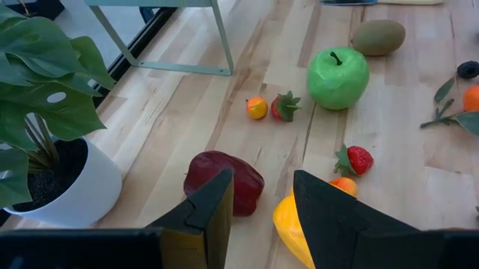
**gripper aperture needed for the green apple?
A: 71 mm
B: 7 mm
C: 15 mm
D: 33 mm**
A

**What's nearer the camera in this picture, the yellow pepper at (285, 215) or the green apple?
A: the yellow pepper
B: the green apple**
A

